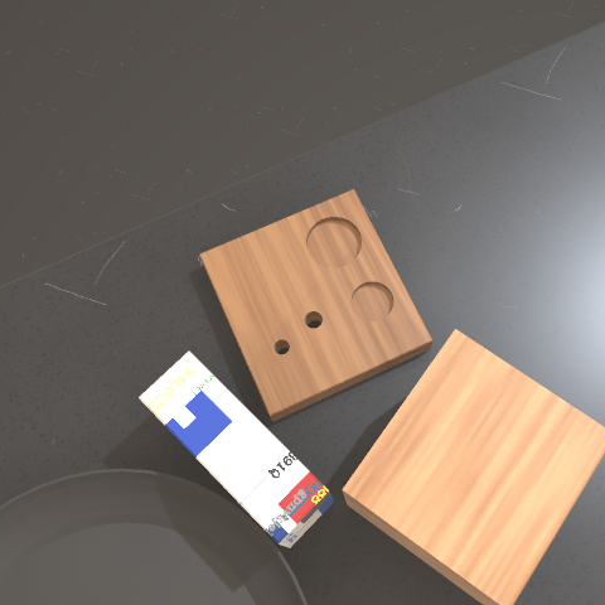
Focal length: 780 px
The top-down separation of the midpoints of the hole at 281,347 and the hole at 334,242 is 0.055 m.
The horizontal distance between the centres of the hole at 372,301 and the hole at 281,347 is 0.046 m.
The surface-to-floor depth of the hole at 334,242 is 0.004 m.
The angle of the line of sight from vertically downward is 20°.
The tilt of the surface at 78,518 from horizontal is 33°.
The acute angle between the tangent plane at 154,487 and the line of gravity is 46°.
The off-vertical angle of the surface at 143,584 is 90°.
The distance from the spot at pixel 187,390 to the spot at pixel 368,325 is 0.087 m.
